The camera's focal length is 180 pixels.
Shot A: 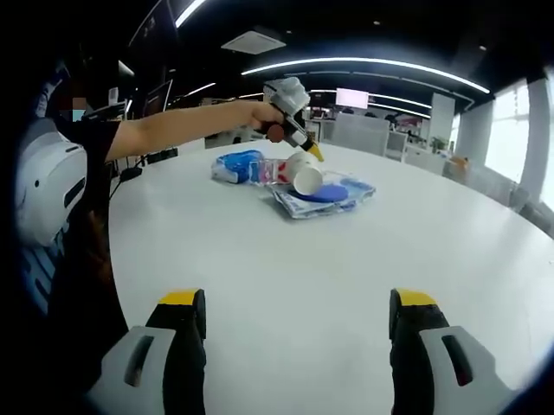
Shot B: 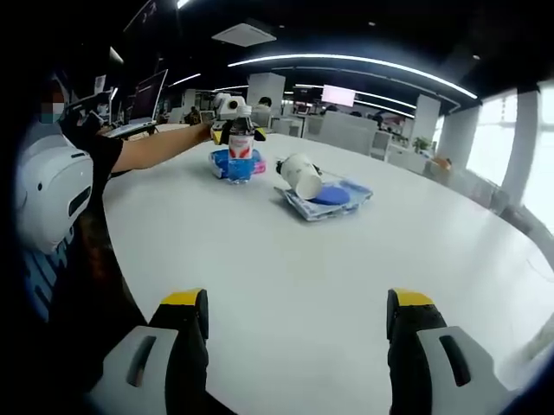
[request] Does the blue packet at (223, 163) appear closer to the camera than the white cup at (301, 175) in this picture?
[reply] No.
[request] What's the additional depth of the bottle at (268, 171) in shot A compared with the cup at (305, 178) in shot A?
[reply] Approx. 91 mm.
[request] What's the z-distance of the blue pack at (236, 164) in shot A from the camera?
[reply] Approx. 430 mm.
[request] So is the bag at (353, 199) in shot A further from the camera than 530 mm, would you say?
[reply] No.
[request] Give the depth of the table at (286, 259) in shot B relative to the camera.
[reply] Approx. 233 mm.
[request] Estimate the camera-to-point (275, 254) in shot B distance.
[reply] Approx. 238 mm.
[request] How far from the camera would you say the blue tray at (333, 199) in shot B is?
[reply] Approx. 359 mm.
